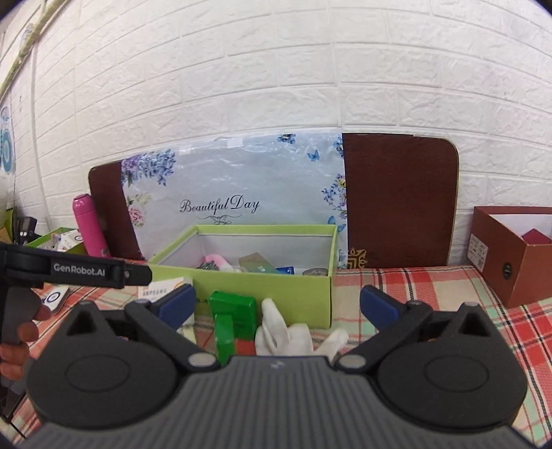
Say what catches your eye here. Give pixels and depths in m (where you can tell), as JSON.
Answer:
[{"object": "brown box", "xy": [511, 256]}, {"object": "green blocks", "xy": [235, 318], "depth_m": 0.311}, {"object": "crumpled white glove", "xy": [293, 335], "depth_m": 0.280}]

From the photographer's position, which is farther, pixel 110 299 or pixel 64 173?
pixel 64 173

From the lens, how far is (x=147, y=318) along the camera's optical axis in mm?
73

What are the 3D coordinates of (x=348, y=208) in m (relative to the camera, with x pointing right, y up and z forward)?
(0.124, 0.026, 0.429)

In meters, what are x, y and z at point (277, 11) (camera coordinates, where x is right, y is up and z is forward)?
(0.002, 0.384, 0.350)

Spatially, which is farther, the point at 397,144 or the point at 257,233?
the point at 257,233

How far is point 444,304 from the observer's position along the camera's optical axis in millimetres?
313

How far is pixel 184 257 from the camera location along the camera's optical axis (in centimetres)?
45.1

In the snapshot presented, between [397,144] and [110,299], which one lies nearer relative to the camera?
[397,144]

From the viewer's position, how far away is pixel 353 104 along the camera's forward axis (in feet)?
1.276

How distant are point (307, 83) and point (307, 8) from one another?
0.509ft

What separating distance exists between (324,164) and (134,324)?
387mm

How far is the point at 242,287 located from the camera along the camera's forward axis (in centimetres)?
32.2

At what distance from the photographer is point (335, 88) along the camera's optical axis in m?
0.386

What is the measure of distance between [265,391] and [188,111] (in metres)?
0.511

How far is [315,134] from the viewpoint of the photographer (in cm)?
40.8

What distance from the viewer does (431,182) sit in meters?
0.380

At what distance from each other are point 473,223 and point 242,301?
1.426 ft
